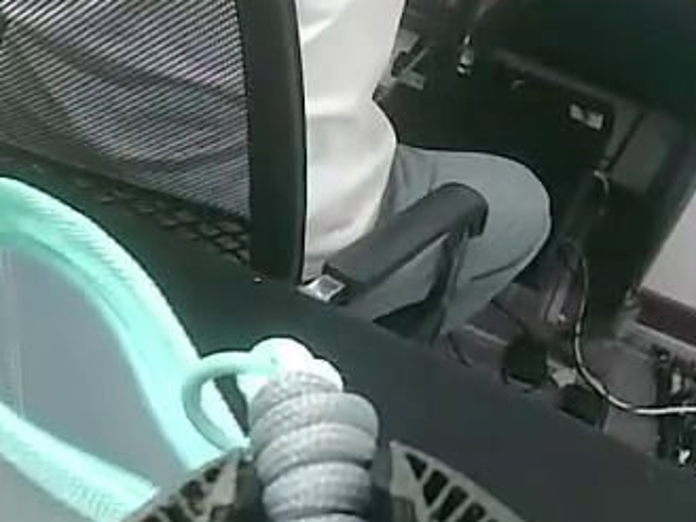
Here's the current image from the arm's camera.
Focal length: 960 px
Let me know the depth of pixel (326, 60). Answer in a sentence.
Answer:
It's roughly 26.5 inches from the lens.
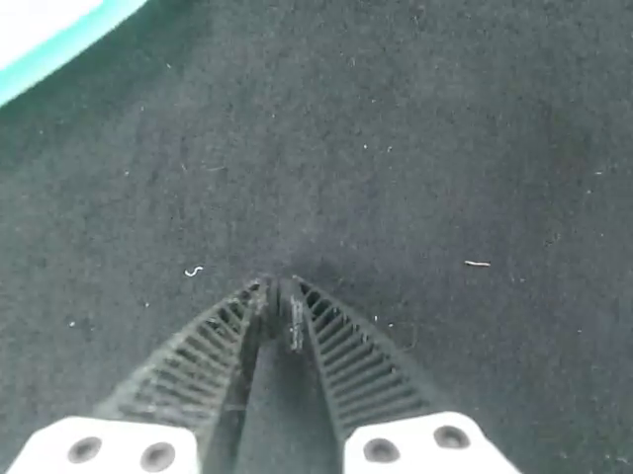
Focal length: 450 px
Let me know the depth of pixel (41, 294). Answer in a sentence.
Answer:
It's roughly 5.4 inches from the lens.
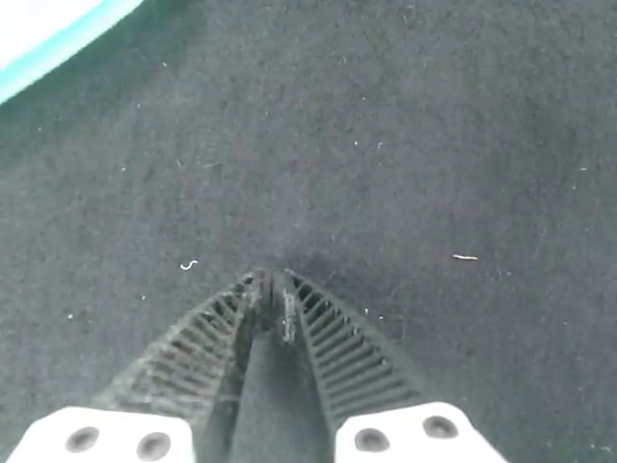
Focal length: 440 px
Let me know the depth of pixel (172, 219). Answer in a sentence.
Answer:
It's roughly 5.6 inches from the lens.
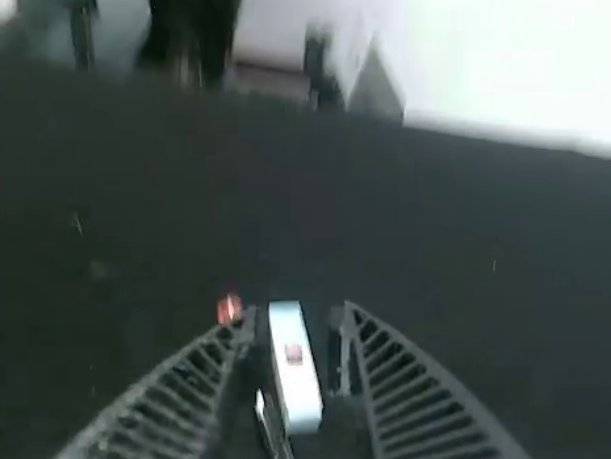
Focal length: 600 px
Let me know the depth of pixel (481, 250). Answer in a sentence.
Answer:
It's roughly 14.8 inches from the lens.
